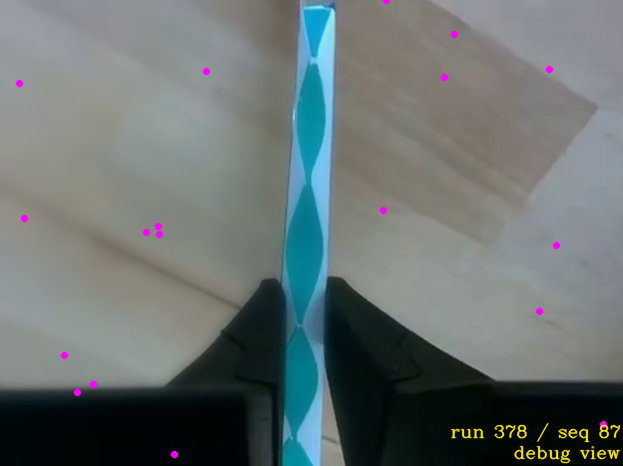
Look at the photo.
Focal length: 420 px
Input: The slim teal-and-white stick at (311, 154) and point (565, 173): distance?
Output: about 74 millimeters
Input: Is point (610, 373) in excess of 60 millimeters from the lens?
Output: yes
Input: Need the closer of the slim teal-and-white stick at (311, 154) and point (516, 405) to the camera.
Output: point (516, 405)
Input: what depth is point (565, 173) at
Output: about 120 millimeters
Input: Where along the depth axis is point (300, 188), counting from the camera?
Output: about 93 millimeters
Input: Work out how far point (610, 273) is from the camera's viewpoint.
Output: about 133 millimeters
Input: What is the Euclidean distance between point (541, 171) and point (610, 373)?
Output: about 78 millimeters
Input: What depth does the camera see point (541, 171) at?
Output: about 119 millimeters
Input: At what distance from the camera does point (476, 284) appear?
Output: about 132 millimeters
